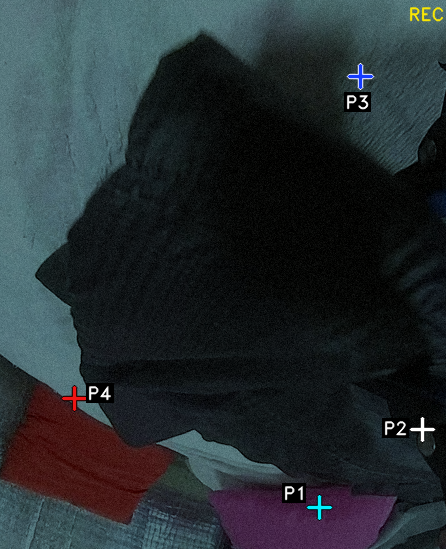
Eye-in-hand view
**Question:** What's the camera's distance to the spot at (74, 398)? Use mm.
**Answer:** 592 mm, roughly.

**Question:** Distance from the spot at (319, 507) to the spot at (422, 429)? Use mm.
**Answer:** They're about 625 mm apart.

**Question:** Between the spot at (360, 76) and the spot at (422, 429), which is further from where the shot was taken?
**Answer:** The spot at (360, 76) sits farther back.

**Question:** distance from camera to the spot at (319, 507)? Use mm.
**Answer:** Estimated at 535 mm.

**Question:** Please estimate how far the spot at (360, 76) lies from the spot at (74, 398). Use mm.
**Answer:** I'd say 664 mm.

